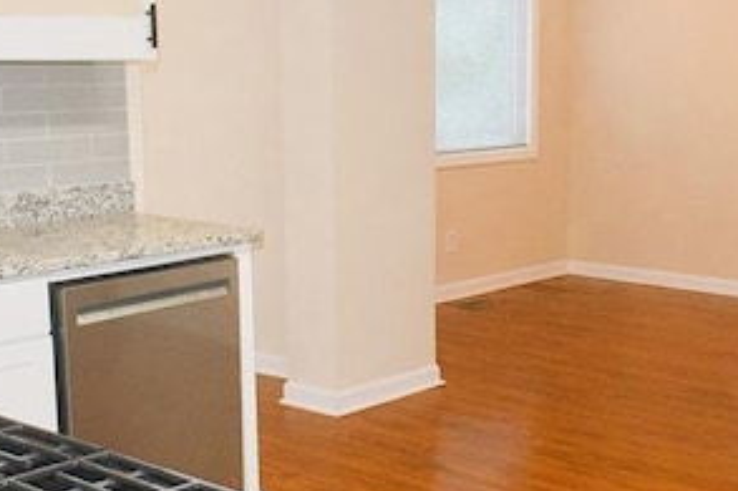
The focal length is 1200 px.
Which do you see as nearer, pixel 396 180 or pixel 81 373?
pixel 81 373

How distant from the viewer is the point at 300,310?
4.93 meters

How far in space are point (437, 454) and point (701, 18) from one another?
158 inches

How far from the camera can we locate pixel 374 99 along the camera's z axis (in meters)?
4.85

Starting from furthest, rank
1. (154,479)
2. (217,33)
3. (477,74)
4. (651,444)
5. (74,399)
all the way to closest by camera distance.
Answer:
(477,74) > (217,33) > (651,444) > (74,399) > (154,479)

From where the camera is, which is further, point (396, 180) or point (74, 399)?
point (396, 180)

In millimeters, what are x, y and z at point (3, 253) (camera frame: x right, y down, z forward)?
(-921, 22, 3098)

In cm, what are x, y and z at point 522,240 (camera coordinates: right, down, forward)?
(99, -3, 767)

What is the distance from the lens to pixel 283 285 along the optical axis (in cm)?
539

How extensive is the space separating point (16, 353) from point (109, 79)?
1171 millimetres

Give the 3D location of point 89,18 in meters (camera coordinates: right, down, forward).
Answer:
(-0.76, -0.61, 3.34)

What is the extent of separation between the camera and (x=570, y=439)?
4498mm

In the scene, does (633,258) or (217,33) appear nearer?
(217,33)

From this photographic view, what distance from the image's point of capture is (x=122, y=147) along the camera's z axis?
385cm

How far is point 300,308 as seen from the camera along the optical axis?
4.93 metres

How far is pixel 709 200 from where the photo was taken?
7.34 m

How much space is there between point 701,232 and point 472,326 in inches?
73.4

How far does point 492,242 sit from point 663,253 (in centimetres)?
114

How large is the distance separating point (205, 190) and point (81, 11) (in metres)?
2.06

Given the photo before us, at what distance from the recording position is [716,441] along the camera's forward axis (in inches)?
175

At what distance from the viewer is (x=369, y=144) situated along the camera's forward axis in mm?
4846

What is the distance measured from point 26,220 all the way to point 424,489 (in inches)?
60.4

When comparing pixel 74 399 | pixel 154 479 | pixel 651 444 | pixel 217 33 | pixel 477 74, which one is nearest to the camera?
pixel 154 479
